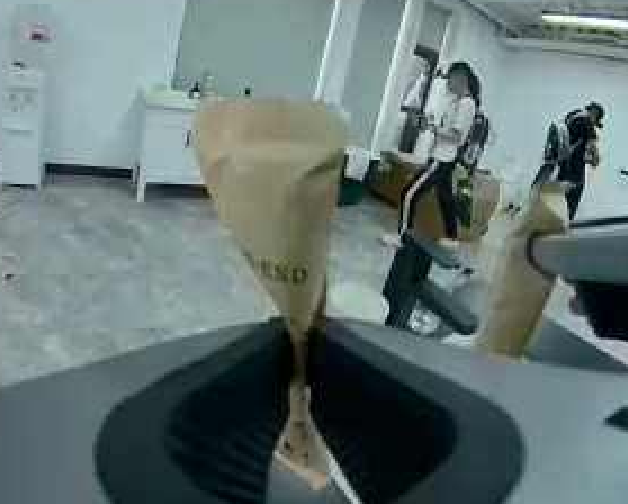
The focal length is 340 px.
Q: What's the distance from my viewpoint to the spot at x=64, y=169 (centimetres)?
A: 234.2 cm.
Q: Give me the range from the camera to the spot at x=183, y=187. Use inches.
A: 109.7 in.
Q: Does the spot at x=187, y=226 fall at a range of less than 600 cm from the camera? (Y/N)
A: Y.
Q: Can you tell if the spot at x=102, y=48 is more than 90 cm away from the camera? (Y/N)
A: Y.
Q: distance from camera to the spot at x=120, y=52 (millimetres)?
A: 2103 mm.
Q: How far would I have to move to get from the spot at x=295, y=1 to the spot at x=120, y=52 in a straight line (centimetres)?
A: 175.1 cm.
